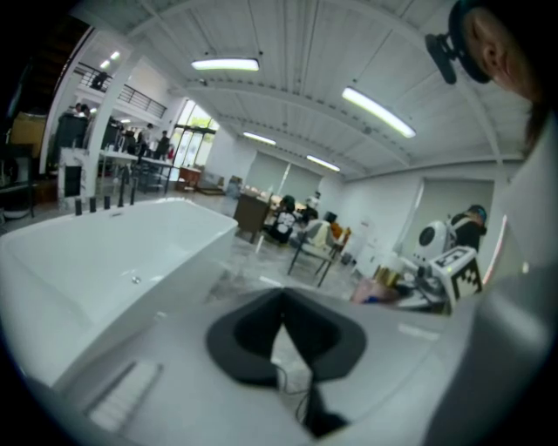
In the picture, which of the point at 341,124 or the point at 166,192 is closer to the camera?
the point at 341,124

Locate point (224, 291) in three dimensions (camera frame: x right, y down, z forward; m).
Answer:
(-0.510, 0.610, 1.061)

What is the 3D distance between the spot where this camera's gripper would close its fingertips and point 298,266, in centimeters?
208.2

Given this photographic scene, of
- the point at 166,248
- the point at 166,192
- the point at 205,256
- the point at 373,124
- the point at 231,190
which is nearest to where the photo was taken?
the point at 205,256

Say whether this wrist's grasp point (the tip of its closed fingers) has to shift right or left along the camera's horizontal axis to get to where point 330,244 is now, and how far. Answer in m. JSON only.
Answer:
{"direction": "right", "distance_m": 0.726}

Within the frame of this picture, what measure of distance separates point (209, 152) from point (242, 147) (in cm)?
159.4

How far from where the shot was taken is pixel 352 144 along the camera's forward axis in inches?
113.83

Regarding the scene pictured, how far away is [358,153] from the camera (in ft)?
10.557

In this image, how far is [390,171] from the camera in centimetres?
276.8

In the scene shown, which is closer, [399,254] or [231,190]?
[399,254]

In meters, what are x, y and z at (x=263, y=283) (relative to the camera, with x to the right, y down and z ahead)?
(-0.190, 0.659, 1.375)

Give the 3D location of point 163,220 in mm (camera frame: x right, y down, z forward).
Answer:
(-1089, -32, 981)

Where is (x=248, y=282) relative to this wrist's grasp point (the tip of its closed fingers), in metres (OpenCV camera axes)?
(-0.354, 0.564, 1.187)

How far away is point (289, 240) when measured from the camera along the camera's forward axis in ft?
9.299

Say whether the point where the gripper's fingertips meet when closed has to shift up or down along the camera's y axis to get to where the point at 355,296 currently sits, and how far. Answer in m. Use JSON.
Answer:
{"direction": "down", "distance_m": 0.054}

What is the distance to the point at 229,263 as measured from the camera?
1.469 metres

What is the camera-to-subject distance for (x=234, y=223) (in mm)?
1149

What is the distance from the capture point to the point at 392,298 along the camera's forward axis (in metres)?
0.136

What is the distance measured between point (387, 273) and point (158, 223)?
57.79 inches

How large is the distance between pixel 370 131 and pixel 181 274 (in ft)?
9.527

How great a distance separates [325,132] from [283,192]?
2.900 meters

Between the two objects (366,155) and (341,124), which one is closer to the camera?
(341,124)

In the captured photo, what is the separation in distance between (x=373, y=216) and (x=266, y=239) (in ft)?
9.682

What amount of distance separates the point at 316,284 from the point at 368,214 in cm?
290.6

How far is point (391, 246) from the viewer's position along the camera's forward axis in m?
2.303

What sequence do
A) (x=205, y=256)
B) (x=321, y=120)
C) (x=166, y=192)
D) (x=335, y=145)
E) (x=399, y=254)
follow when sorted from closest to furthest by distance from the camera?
(x=205, y=256) < (x=399, y=254) < (x=321, y=120) < (x=166, y=192) < (x=335, y=145)

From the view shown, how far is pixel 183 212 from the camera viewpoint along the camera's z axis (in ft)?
3.805
